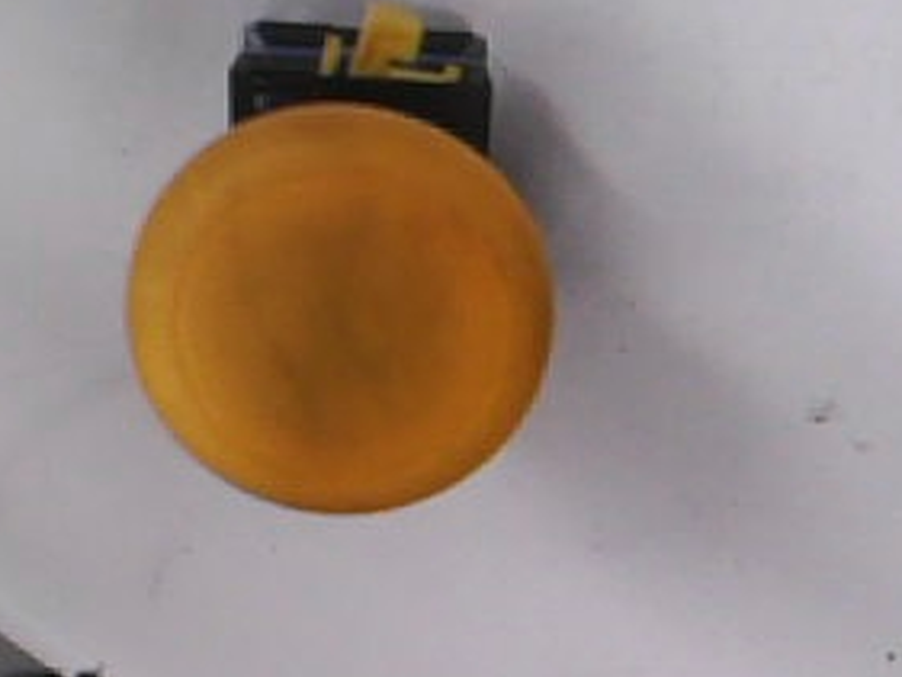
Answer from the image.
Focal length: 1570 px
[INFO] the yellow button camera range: 6 inches
